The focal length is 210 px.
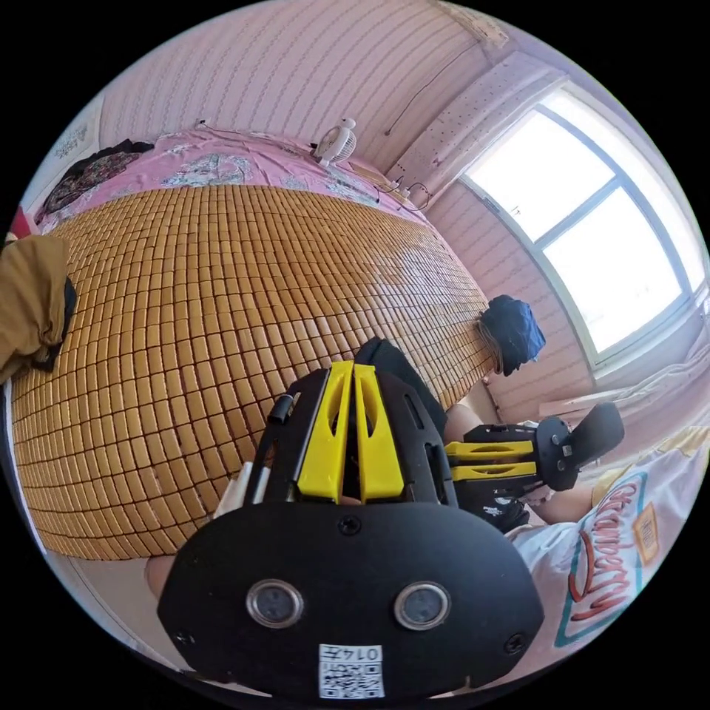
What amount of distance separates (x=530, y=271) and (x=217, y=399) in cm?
177.2

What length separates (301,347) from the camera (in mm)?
335

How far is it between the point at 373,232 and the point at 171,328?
66.2 centimetres

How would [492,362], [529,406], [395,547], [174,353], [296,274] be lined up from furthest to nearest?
[529,406] > [492,362] > [296,274] > [174,353] > [395,547]

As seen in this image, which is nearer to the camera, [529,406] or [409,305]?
[409,305]

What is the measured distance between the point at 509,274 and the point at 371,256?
1.28 metres

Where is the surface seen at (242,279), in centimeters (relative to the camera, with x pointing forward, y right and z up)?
(33.0, -20.8, 15.0)

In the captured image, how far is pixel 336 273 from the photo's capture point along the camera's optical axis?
45.8 centimetres

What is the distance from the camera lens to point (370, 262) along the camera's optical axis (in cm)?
54.3

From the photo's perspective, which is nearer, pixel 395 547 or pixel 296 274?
pixel 395 547

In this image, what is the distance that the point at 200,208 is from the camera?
13.35 inches

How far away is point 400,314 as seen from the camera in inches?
19.77

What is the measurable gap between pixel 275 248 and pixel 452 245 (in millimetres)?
1555

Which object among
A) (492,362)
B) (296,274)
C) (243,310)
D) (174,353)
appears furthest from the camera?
(492,362)

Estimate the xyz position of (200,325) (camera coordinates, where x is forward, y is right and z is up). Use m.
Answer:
(0.258, -0.236, 0.056)

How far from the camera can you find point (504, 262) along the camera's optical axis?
1.20 metres

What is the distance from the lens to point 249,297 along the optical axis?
32.4cm

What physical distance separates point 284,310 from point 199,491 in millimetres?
304

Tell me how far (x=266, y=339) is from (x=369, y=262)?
378 mm

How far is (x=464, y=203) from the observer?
4.047 feet

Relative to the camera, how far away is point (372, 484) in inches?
2.41

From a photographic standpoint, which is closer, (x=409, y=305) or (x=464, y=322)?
(x=409, y=305)

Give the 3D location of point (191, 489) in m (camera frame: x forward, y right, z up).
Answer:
(0.174, -0.200, -0.153)
